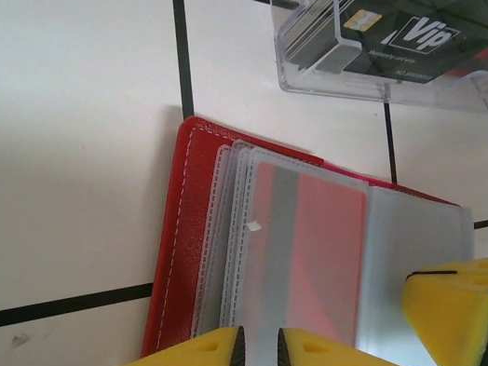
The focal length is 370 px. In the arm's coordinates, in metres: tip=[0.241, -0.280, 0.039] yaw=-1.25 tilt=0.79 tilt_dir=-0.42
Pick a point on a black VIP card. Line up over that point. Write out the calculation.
Black VIP card: pixel (416, 32)
Where the gripper would land: (223, 329)
Gap right in the image ≈ 0.066 m
Gap up in the image ≈ 0.103 m
Image right, in the arm's axes = (cos(yaw), sin(yaw)) = (cos(-1.25), sin(-1.25)) = (0.315, -0.949)
Image up, in the arm's axes = (-sin(yaw), cos(yaw)) = (0.949, 0.315)
Move = gap right × image right + gap up × image up = 0.066 × (0.315, -0.949) + 0.103 × (0.949, 0.315) = (0.119, -0.030) m
New position = tip + move = (0.241, -0.280) + (0.119, -0.030) = (0.360, -0.310) m
Distance to move = √(0.119² + (-0.030)²) = 0.123 m
Lined up to begin with (within 0.02 m)? 0.123 ≥ 0.02, so no
